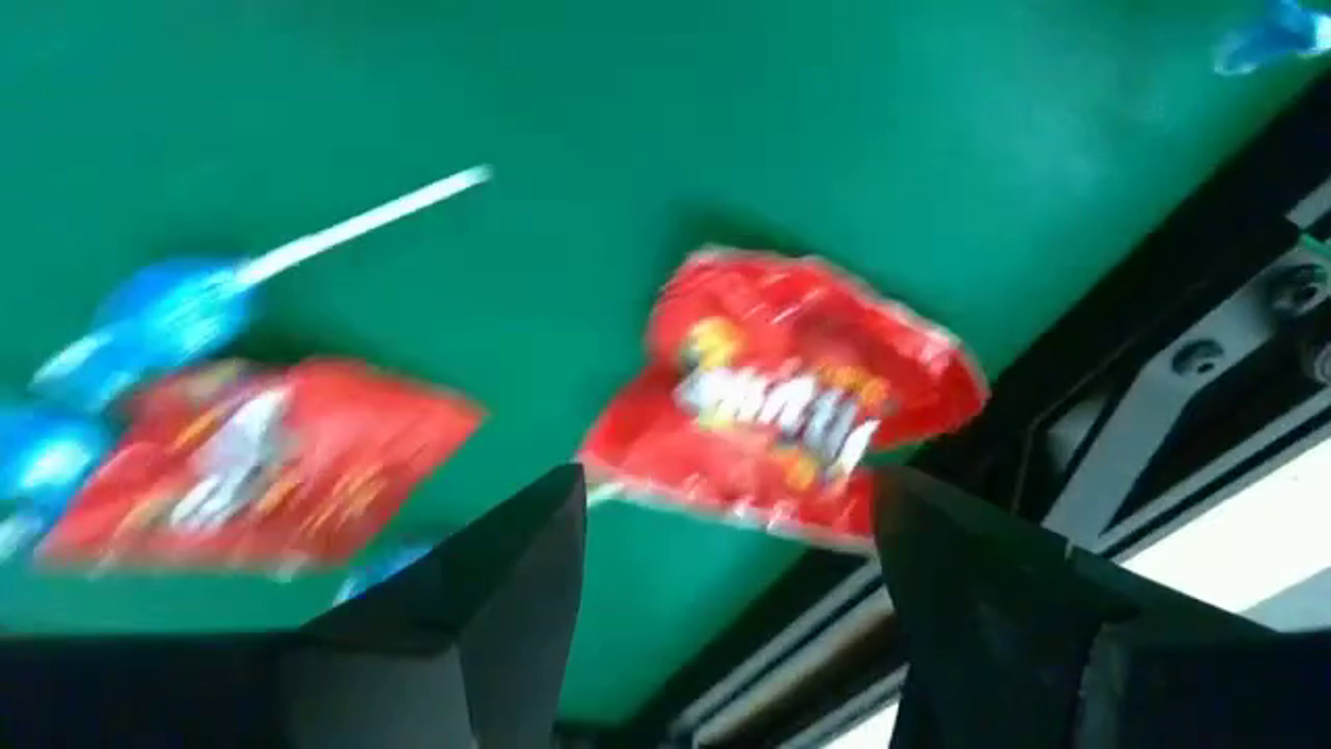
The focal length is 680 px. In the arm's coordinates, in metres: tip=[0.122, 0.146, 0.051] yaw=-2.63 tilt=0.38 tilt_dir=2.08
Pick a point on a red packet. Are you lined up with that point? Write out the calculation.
Red packet: pixel (801, 396)
Spot straight below the gripper: (725, 303)
Error right in the picture: about 0.017 m
Error up in the picture: about -0.017 m
Picture right, in the arm's axes = (cos(yaw), sin(yaw)) = (cos(-2.63), sin(-2.63)) = (-0.872, -0.490)
Picture up, in the arm's axes = (-sin(yaw), cos(yaw)) = (0.490, -0.872)
Move = error right * picture right + error up * picture up = 0.017 * (-0.872, -0.490) + (-0.017) * (0.490, -0.872) = (-0.023, 0.006) m
Goal = tip + move = (0.122, 0.146) + (-0.023, 0.006) = (0.099, 0.152) m
Length of the move = sqrt((-0.023)^2 + 0.006^2) = 0.024 m
Lined up (within 0.02 m)? 0.024 >= 0.02, so no
